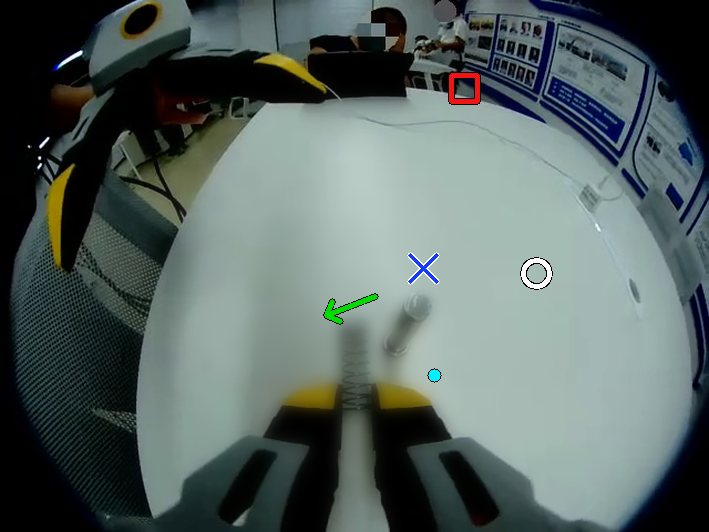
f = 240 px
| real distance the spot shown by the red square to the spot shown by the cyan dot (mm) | 4637 |
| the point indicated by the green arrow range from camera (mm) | 148 |
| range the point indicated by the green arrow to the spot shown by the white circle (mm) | 184 |
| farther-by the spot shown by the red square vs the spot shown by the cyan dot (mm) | 2664 |
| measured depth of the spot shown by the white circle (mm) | 166 |
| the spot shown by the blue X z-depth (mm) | 167 |
